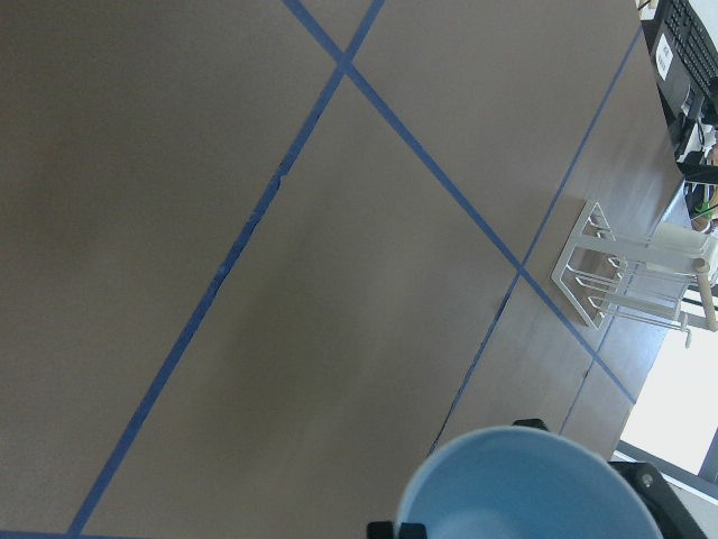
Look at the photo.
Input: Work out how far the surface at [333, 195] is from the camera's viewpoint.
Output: 0.434 metres
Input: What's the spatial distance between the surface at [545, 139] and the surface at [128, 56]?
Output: 0.500 metres
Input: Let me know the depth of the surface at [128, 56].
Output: 0.300 metres
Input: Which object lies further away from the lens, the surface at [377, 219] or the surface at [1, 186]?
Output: the surface at [377, 219]
